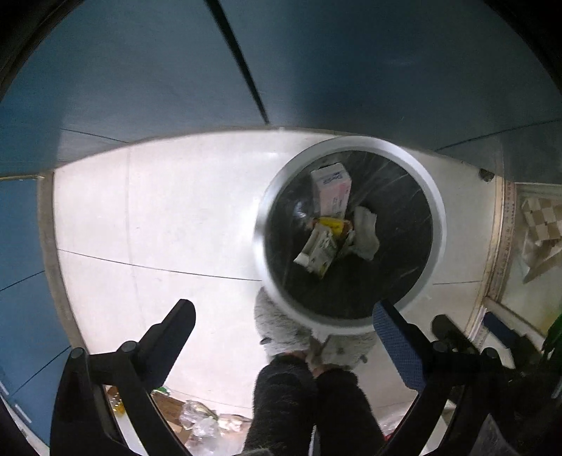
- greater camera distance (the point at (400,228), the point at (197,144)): the point at (197,144)
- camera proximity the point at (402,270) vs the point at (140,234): the point at (402,270)
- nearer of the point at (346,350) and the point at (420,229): the point at (420,229)
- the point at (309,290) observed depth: 12.4 inches
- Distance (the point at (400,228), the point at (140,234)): 26.0 inches
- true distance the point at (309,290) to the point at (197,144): 17.5 inches
